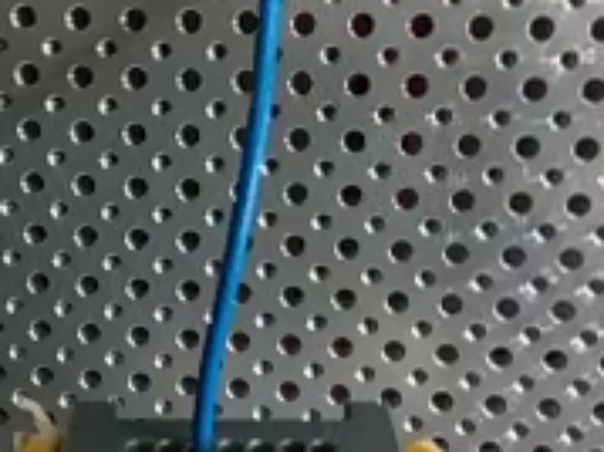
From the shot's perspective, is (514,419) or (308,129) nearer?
(308,129)

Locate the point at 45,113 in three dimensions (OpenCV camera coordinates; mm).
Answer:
(-95, -42, 375)

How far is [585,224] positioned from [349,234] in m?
0.08

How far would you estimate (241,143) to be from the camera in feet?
1.24

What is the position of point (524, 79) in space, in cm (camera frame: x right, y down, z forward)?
(7.6, -5.0, 36.6)

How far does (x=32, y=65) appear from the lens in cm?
37.3

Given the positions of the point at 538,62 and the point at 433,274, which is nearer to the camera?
the point at 538,62

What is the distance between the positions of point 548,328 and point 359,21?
13.3 cm

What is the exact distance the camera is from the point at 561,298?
1.265 feet

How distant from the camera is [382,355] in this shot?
0.40m

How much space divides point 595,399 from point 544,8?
0.15 metres

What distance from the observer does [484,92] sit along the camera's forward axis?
0.37 metres

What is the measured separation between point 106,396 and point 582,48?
22.0cm

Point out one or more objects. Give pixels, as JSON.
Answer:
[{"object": "blue cable", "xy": [237, 210]}]

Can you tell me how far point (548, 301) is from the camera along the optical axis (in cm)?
38.6

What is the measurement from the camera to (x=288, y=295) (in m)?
0.40

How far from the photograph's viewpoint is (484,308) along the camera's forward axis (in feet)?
1.27
